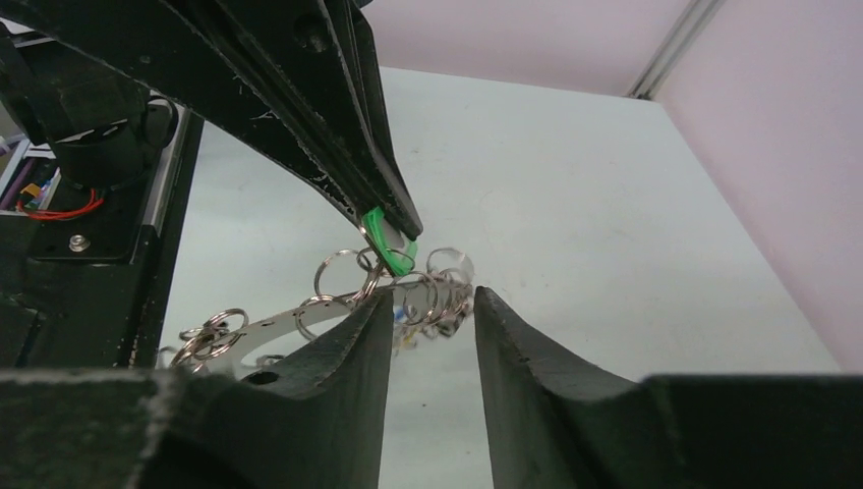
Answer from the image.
I need to center on the green tag at (x=384, y=242). Shift left or right? Tell me briefly. My answer: left.
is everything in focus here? No, the near parts of the gripper at the bottom edge are blurry, while the middle of the scene is sharper.
Could you estimate how far the green tag at (x=384, y=242) is from the camera? In cm, please. Tell me briefly. 13.3 centimeters.
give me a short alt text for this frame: Robot grippers over a white table
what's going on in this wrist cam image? A black robot gripper at the top left holds a green piece attached to a bunch of metal rings, with the camera's own dark fingers close to the rings above a white table.
